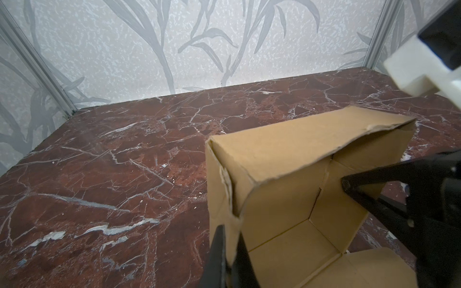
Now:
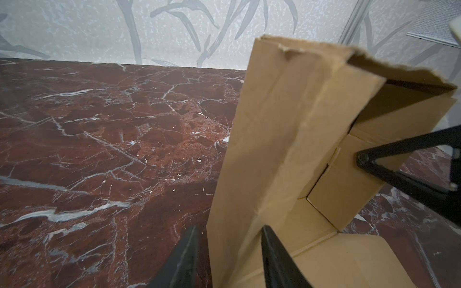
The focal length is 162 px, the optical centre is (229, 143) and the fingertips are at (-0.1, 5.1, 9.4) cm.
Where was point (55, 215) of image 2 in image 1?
[107, 229]
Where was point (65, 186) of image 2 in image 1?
[115, 205]
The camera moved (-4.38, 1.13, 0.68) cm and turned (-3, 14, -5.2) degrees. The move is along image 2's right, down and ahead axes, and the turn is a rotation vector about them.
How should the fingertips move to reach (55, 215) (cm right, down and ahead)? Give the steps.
In image 1: (107, 229)
Lens distortion: small
Without the rotation = (107, 229) rotated by (3, -14, 5.2) degrees = (25, 224)
Parallax in x = 25 − 55 = -30 px
Pixels from centre = 25 − 229 = -204 px
Depth = (focal length × move right − pixels from centre × move ahead) / parallax = (162 × (-4.38) − (-204) × 0.68) / (-30) = (-709.56 − (-138.72)) / (-30) = -570.84 / (-30) = 19.0 cm
Right of the camera ≈ -20.5 cm
Down from the camera ≈ 7.9 cm
From the fingertips = (right, down, depth) − fingertips = (-20.5, 7.9, 19.0) − (-0.1, 5.1, 9.4) = (-20.4, 2.8, 9.6) cm
Between the fingers? no
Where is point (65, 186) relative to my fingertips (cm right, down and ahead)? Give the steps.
In image 1: (115, 205)
Lens distortion: small
Without the rotation = (115, 205) rotated by (3, -14, 5.2) degrees = (39, 195)
Parallax in x = 39 − 65 = -26 px
Pixels from centre = 39 − 229 = -190 px
Depth = (focal length × move right − pixels from centre × move ahead) / parallax = (162 × (-4.38) − (-190) × 0.68) / (-26) = (-709.56 − (-129.2)) / (-26) = -580.36 / (-26) = 22.3 cm
Right of the camera ≈ -22.6 cm
Down from the camera ≈ 5.6 cm
From the fingertips = (right, down, depth) − fingertips = (-22.6, 5.6, 22.3) − (-0.1, 5.1, 9.4) = (-22.5, 0.5, 12.9) cm
Between the fingers? no
